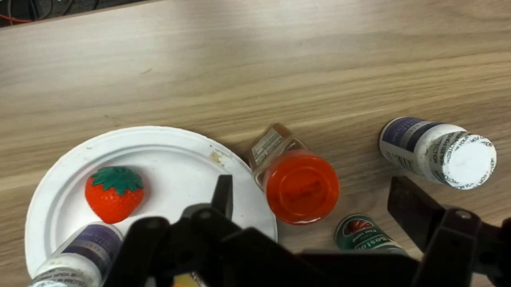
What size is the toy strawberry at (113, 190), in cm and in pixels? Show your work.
Real size ~ 4.1 cm
Edge pixels: (96, 173), (133, 210)
Size in the image = sqrt((133 - 96)**2 + (210 - 173)**2) = 52 px
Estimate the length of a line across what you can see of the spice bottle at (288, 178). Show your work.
Real size ~ 3.8 cm
Edge pixels: (267, 200), (314, 154)
Size in the image = sqrt((314 - 267)**2 + (200 - 154)**2) = 66 px
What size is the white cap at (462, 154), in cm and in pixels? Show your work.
Real size ~ 3.8 cm
Edge pixels: (452, 186), (469, 133)
Size in the image = sqrt((469 - 452)**2 + (186 - 133)**2) = 56 px
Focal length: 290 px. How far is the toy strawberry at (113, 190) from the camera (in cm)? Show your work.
Depth = focal length * real size / size in the image = 290 * 4.1 / 52 = 22.9 cm
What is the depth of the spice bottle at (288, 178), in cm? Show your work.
Depth = focal length * real size / size in the image = 290 * 3.8 / 66 = 16.7 cm
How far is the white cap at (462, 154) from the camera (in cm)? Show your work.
Depth = focal length * real size / size in the image = 290 * 3.8 / 56 = 19.7 cm
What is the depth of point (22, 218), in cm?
26.6
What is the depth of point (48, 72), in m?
0.24
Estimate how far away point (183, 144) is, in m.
0.24
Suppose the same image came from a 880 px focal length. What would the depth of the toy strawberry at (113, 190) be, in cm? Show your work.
Depth = focal length * real size / size in the image = 880 * 4.1 / 52 = 69.4 cm
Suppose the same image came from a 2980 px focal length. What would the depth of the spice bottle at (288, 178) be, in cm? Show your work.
Depth = focal length * real size / size in the image = 2980 * 3.8 / 66 = 171.6 cm
